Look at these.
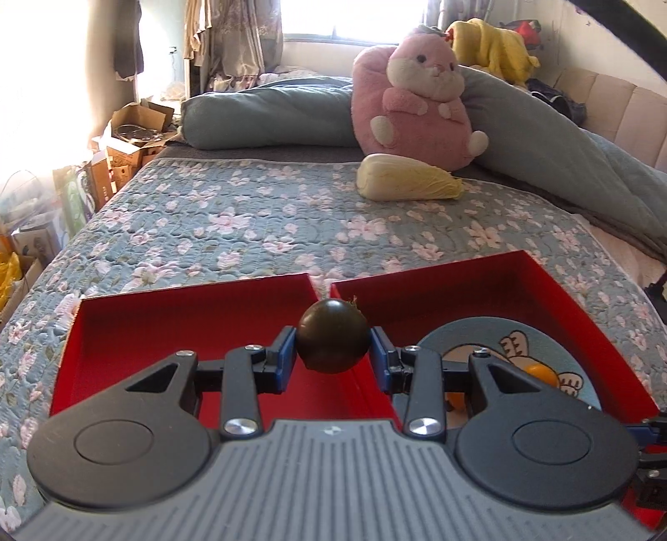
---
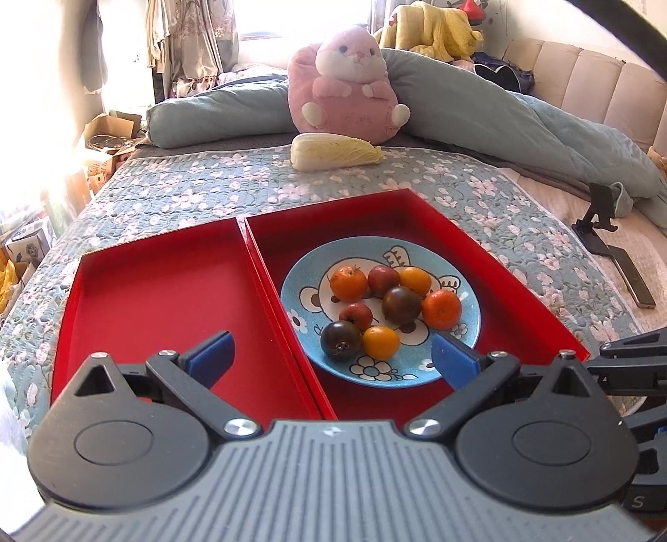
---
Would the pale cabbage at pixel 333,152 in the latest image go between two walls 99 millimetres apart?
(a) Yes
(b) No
a
